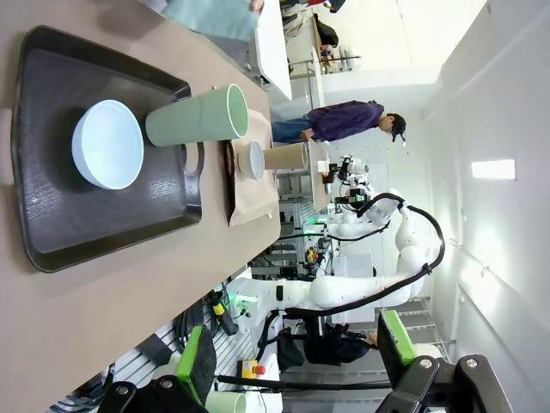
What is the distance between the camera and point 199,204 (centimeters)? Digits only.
69.4
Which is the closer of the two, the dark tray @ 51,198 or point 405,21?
dark tray @ 51,198
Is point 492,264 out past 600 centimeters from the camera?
No.
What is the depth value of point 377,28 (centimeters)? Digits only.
457.3
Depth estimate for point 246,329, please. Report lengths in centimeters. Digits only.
118.6
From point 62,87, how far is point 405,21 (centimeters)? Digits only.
568.8
